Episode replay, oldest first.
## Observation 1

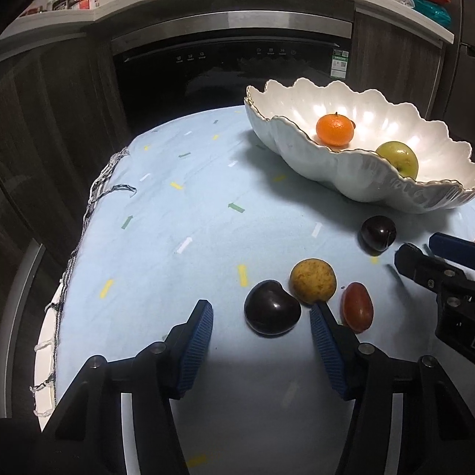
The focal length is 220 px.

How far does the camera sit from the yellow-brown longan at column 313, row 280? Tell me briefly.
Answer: Somewhere near 4.6 in.
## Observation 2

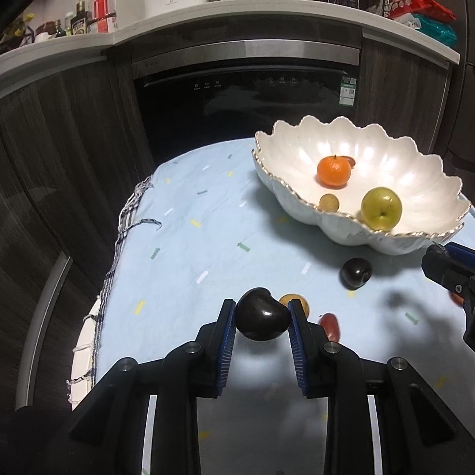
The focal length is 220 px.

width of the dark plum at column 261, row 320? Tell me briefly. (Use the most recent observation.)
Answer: Roughly 1.1 in.
